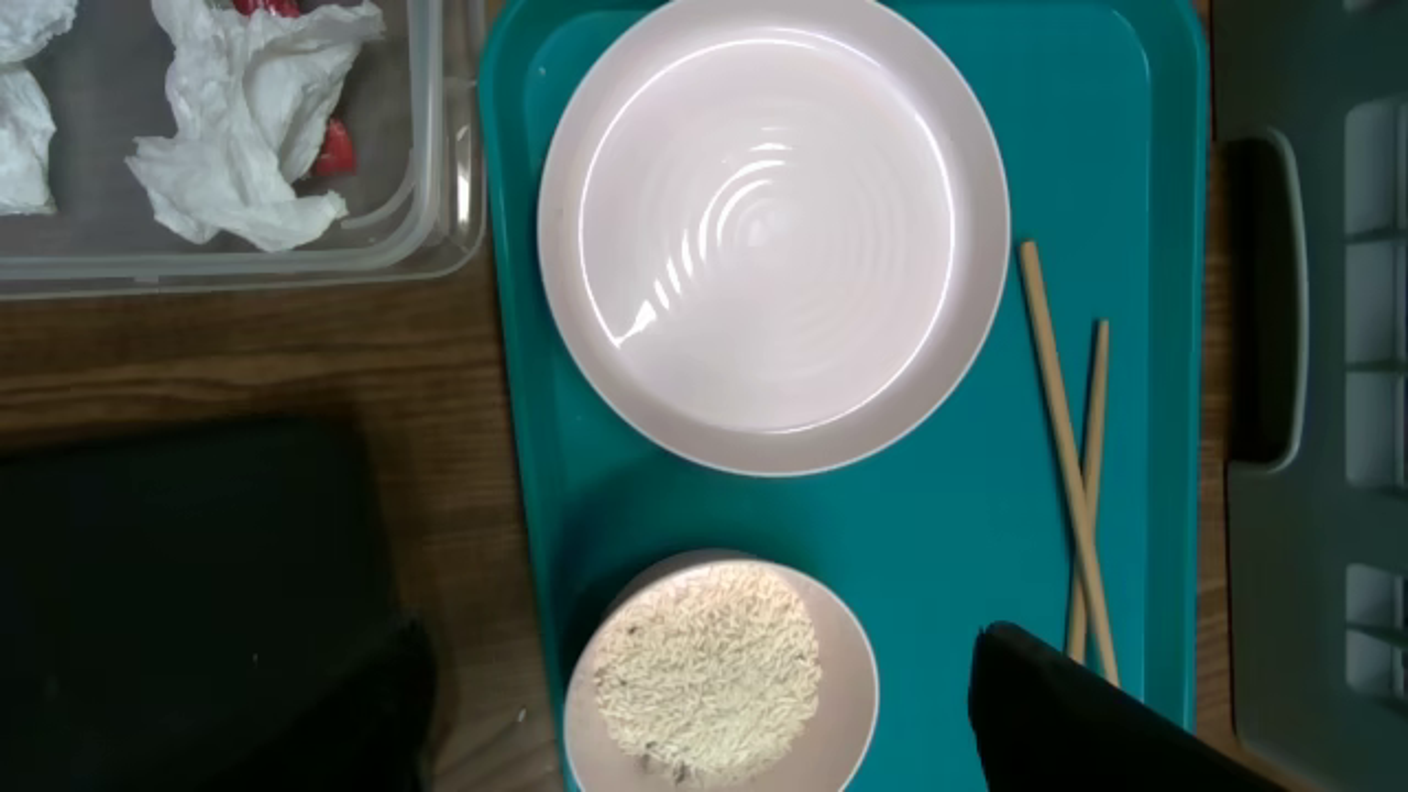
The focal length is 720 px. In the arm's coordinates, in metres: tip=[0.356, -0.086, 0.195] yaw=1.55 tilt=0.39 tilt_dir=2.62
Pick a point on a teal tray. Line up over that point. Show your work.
Teal tray: pixel (927, 529)
Where the gripper would land: (608, 426)
Gap right in the picture ≈ 0.143 m
Gap up in the picture ≈ -0.051 m
Picture right, in the arm's axes = (cos(yaw), sin(yaw)) = (cos(1.55), sin(1.55)) = (0.021, 1.000)
Picture up, in the arm's axes = (-sin(yaw), cos(yaw)) = (-1.000, 0.021)
Move = gap right × picture right + gap up × picture up = 0.143 × (0.021, 1.000) + (-0.051) × (-1.000, 0.021) = (0.054, 0.142) m
New position = tip + move = (0.356, -0.086) + (0.054, 0.142) = (0.410, 0.056) m
Distance to move = √(0.054² + 0.142²) = 0.152 m
Already lined up (within 0.02 m)? 0.152 ≥ 0.02, so no
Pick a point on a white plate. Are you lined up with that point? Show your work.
White plate: pixel (775, 249)
Where the gripper would land: (608, 426)
Gap right in the picture ≈ 0.067 m
Gap up in the picture ≈ 0.071 m
Picture right, in the arm's axes = (cos(yaw), sin(yaw)) = (cos(1.55), sin(1.55)) = (0.021, 1.000)
Picture up, in the arm's axes = (-sin(yaw), cos(yaw)) = (-1.000, 0.021)
Move = gap right × picture right + gap up × picture up = 0.067 × (0.021, 1.000) + 0.071 × (-1.000, 0.021) = (-0.070, 0.068) m
New position = tip + move = (0.356, -0.086) + (-0.070, 0.068) = (0.286, -0.018) m
Distance to move = √((-0.070)² + 0.068²) = 0.098 m
Lined up (within 0.02 m)? 0.098 ≥ 0.02, so no
